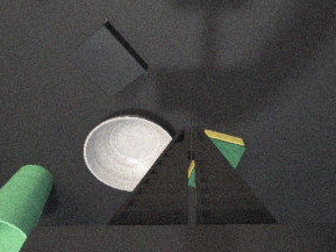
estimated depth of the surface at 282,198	52 cm
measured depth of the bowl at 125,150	46 cm
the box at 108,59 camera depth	36 cm
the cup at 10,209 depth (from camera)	41 cm
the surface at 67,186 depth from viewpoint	52 cm
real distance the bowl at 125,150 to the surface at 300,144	29 cm
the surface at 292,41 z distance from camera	36 cm
